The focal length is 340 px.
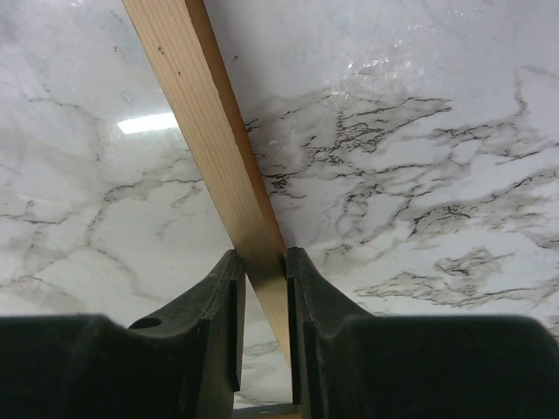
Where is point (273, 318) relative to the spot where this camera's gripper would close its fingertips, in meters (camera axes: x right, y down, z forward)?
(0.002, 0.030, 0.009)

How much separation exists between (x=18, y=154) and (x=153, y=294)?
87 mm

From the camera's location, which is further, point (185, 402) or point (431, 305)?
point (431, 305)

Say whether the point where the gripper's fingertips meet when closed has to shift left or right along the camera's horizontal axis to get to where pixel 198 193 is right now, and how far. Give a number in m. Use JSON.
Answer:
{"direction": "left", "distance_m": 0.028}

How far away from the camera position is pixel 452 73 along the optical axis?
0.112 m

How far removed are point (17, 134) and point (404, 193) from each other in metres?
0.149

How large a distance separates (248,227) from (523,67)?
4.21 inches

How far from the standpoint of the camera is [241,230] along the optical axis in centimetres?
12.7

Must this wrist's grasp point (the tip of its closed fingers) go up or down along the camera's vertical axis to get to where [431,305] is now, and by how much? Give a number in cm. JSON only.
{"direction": "down", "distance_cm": 3.1}

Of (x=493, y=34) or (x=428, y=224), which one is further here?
(x=428, y=224)

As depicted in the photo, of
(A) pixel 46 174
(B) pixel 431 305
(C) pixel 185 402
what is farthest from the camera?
(B) pixel 431 305

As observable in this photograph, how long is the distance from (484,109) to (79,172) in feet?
0.501

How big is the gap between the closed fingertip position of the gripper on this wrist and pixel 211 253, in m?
0.028

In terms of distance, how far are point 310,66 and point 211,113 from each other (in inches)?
1.44

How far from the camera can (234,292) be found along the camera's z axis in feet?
0.371

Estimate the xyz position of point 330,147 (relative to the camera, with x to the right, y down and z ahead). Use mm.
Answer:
(18, -24, 128)

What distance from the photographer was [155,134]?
0.406 ft

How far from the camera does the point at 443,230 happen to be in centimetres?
15.3

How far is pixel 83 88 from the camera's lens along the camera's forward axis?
113 mm

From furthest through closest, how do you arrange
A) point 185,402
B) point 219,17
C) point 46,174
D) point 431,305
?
1. point 431,305
2. point 46,174
3. point 219,17
4. point 185,402

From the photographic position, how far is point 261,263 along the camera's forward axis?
0.137 m

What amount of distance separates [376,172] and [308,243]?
0.147 feet

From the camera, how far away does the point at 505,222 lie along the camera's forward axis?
0.150 meters

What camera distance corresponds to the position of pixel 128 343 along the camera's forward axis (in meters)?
0.042

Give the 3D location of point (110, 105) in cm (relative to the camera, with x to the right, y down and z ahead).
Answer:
(-5.9, -3.7, 11.7)

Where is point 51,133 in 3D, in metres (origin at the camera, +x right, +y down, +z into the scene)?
(-0.083, -0.028, 0.123)
